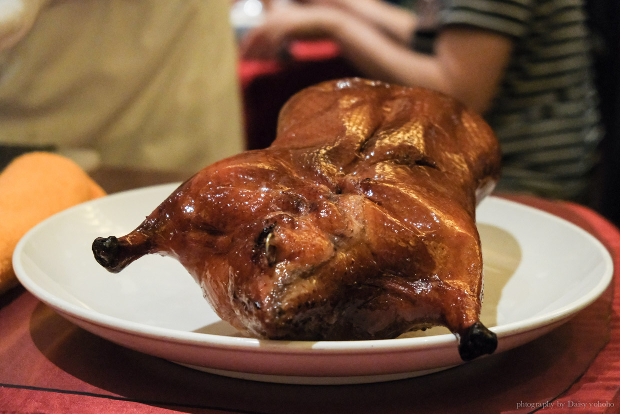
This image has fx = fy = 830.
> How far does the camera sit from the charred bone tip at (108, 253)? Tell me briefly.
The charred bone tip at (108, 253) sits about 43.5cm away.
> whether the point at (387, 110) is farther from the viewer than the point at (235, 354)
yes
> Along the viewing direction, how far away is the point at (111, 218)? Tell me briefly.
I'd say 60.5cm.
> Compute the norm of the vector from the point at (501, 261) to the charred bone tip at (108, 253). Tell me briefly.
Best guess: 28.8cm.
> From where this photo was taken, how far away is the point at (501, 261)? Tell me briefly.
Its depth is about 59.0cm.
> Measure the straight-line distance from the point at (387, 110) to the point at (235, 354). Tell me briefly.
I'd say 20.4cm.
